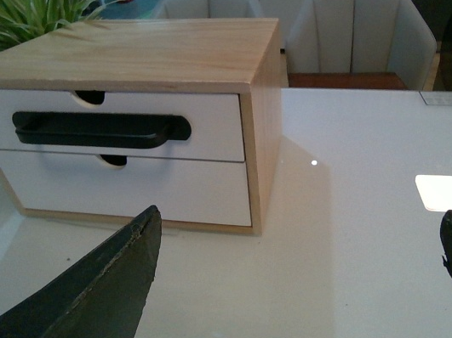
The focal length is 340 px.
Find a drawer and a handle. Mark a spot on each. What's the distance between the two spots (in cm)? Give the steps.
Drawer: at (214, 119), depth ≈ 34.4 cm
Handle: at (97, 129), depth ≈ 34.4 cm
Offset in the image plane ≈ 12.0 cm
Depth offset = 34.4 - 34.4 = 0.0 cm
Distance = √(offset in the image plane² + depth offset²) = √(12.0² + 0.0²) = 12.0 cm
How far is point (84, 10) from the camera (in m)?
0.697
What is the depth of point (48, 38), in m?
0.491
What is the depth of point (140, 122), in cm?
34.7
